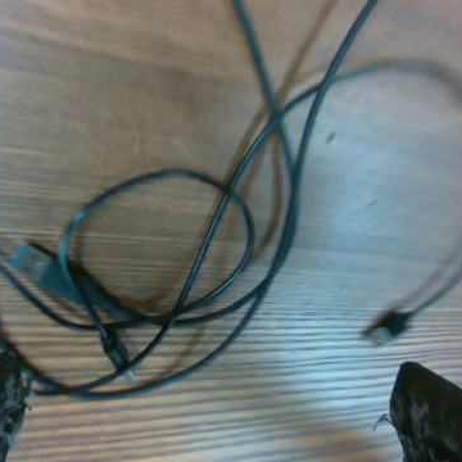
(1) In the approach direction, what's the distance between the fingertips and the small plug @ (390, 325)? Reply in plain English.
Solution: Approximately 16.4 centimetres.
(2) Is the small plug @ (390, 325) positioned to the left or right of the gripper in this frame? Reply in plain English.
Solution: Right.
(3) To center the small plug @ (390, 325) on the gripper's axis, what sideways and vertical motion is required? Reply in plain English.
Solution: It's 12.6 centimetres to the right and 11.6 centimetres down in the gripper's frame.
